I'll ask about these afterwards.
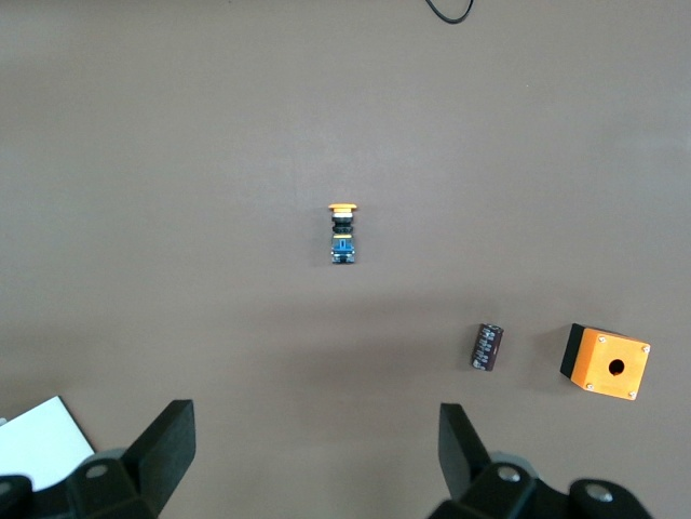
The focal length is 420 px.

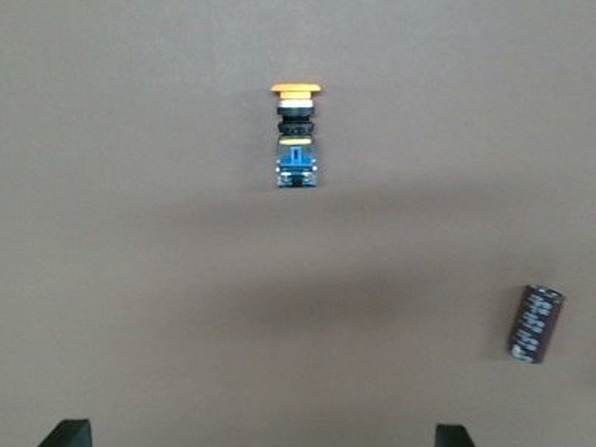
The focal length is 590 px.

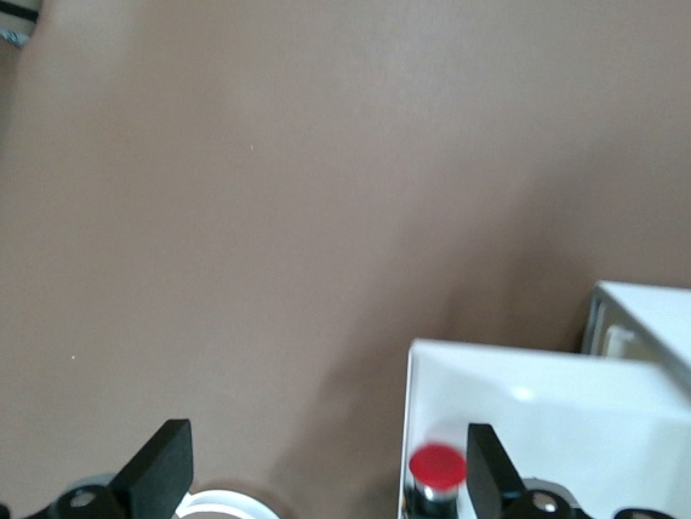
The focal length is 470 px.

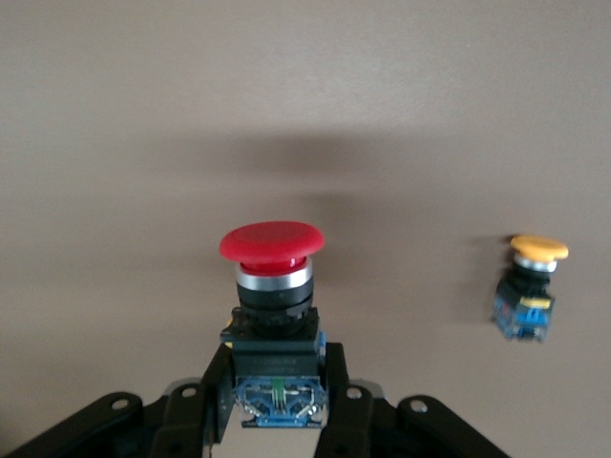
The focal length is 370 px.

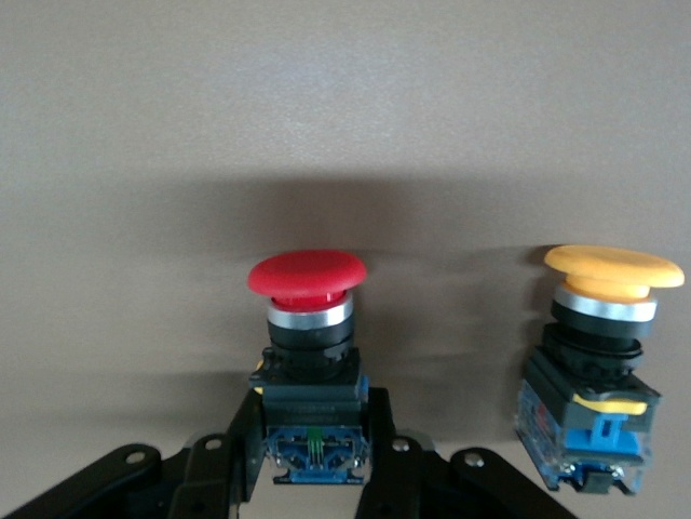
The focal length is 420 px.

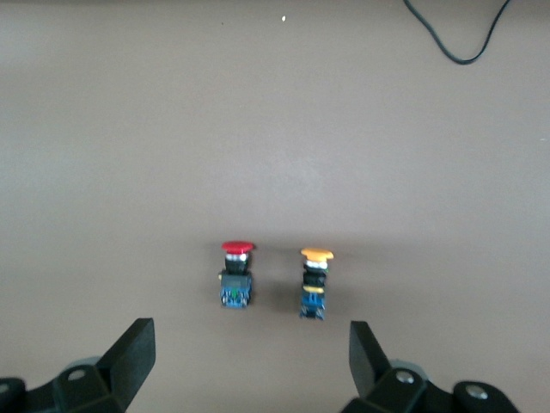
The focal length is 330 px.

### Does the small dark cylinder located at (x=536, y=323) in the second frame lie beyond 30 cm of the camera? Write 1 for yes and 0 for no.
1

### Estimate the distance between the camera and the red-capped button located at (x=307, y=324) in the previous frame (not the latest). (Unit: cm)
13

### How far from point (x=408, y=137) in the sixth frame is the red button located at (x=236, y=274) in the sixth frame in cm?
27

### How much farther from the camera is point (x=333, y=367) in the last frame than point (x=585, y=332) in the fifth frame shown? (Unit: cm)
29

